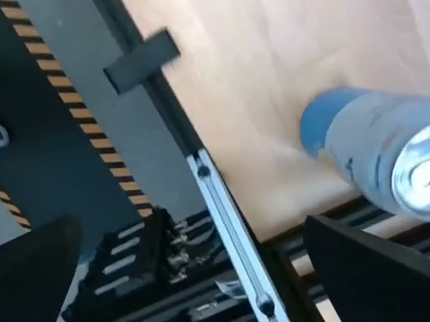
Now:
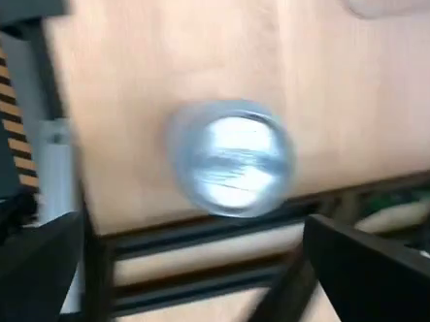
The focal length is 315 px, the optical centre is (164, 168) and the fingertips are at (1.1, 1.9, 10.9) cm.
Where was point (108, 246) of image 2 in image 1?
[277, 251]
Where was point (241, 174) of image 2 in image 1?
out of view
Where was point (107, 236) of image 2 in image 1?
[268, 242]
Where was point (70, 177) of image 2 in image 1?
[231, 203]
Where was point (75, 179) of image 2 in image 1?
[233, 204]
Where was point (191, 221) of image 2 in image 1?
[352, 206]
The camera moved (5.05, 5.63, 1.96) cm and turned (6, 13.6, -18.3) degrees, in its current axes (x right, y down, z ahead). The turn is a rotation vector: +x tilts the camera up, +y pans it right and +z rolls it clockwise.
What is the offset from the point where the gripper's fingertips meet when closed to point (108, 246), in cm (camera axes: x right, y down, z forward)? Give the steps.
In image 1: (277, 251)
Lens distortion: small
Without the rotation = (277, 251) rotated by (-6, -13.6, 18.3) degrees = (166, 302)
Disparity in x = 166 - 108 = 58 px
Pixels from centre = 166 - 164 = 2 px
Depth = (focal length * move right - pixels from centre * move ahead) / disparity = (315 * 5.05 - 2 * 1.96) / 58 = (1590.75 - 3.92) / 58 = 1586.83 / 58 = 27.4 cm
Right of the camera ≈ -5.0 cm
Down from the camera ≈ 6.9 cm
Offset = (right, down, depth) - fingertips = (-5.0, 6.9, 27.4) - (1.1, 1.9, 10.9) = (-6.1, 5.0, 16.5) cm
Is that point where the fingertips would close? no
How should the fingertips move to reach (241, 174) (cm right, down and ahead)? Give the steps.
In image 1: out of view, so can't triangulate
Depth by eye ≈ 16.0 cm
Right of the camera = (x - centre x) * depth / focal length = (241 - 164) * 16.0 / 315 = 3.9 cm
Down from the camera = (y - centre y) * depth / focal length = (174 - 168) * 16.0 / 315 = 0.3 cm
Offset = (right, down, depth) - fingertips = (3.9, 0.3, 16.0) - (1.1, 1.9, 10.9) = (2.8, -1.6, 5.1) cm
Is that point where the fingertips would close? no
